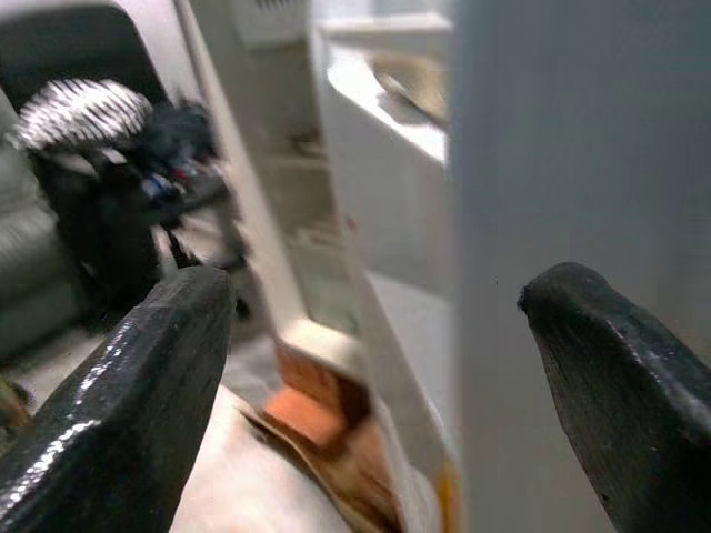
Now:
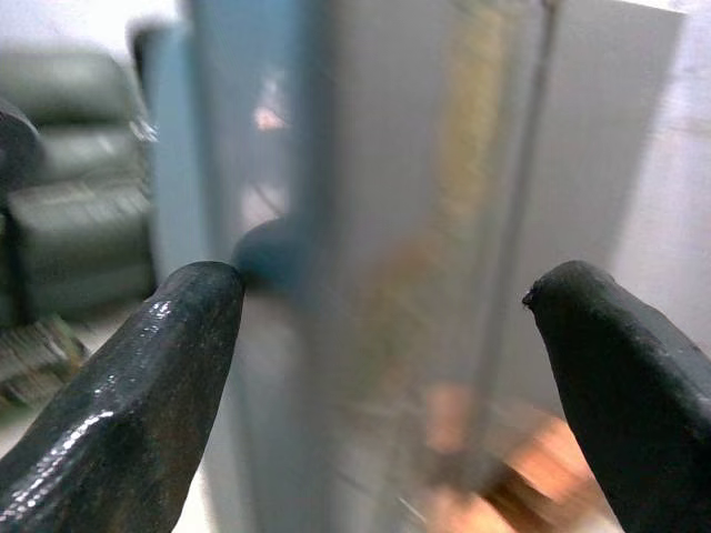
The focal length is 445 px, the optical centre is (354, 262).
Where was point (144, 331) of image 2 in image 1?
on the gripper
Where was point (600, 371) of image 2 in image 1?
on the gripper
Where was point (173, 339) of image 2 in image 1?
on the gripper
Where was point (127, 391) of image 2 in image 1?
on the gripper
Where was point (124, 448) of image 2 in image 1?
on the gripper
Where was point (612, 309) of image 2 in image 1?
on the gripper
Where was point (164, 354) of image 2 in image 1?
on the gripper
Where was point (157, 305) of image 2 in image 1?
on the gripper
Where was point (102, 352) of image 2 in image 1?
on the gripper
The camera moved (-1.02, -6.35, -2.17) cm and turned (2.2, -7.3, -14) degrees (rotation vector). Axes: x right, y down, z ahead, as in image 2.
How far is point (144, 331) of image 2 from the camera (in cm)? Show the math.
Match in image 1: it moves with the camera, so can't triangulate
Depth by eye ≈ 6.7 cm
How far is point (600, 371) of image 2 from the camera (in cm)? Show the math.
Match in image 1: it moves with the camera, so can't triangulate
Depth by eye ≈ 7.5 cm
